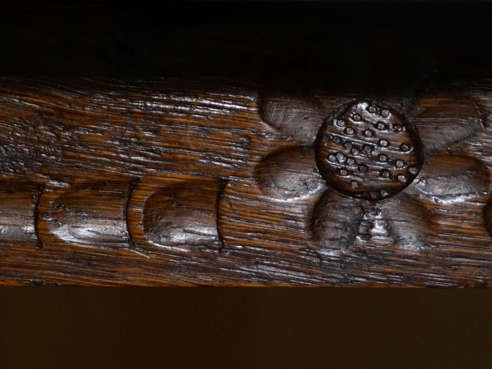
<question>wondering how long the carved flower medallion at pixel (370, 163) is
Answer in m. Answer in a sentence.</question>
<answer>My estimate is 0.055 metres.</answer>
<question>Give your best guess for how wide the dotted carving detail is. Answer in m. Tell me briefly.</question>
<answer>roughly 0.026 metres</answer>
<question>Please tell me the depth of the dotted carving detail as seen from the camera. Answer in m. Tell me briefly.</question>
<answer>Close to 0.236 metres.</answer>
